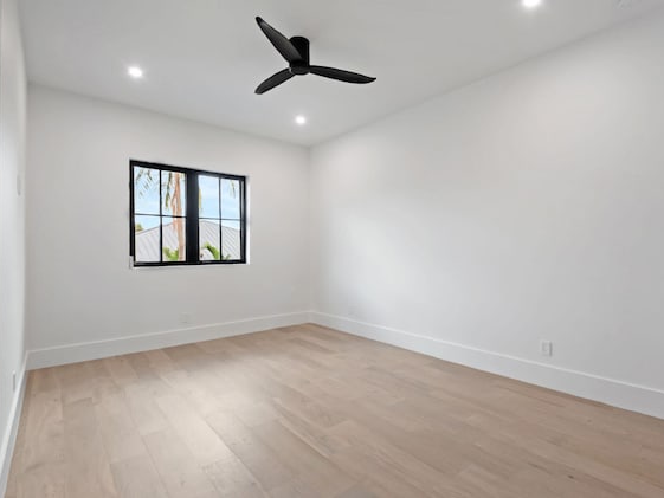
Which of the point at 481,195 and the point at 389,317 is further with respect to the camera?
the point at 389,317

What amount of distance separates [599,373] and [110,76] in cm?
476

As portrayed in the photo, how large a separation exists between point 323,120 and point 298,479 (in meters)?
3.78

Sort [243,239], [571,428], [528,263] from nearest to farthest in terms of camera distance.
1. [571,428]
2. [528,263]
3. [243,239]

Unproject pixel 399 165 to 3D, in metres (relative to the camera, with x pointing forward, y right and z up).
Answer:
(4.15, 0.79, 0.97)

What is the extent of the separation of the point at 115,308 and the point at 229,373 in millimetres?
1555

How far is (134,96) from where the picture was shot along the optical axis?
377 cm

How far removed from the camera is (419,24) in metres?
2.56

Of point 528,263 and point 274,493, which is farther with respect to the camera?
point 528,263

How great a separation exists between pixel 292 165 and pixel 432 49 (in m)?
2.88

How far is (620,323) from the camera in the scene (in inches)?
98.1

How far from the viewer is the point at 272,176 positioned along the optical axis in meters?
5.14

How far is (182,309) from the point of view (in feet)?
14.3

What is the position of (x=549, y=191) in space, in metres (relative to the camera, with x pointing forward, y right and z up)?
(2.86, 1.77, 0.47)

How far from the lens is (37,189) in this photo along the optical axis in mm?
3533

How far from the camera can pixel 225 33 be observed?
8.91ft

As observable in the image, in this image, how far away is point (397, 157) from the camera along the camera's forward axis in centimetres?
418

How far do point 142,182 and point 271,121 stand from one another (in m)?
1.66

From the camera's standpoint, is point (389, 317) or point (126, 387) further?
point (389, 317)

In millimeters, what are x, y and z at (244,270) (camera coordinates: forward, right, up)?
(4875, -1159, -284)

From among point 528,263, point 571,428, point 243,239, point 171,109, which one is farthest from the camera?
point 243,239

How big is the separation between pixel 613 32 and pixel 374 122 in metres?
2.47

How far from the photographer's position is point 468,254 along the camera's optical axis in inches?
135
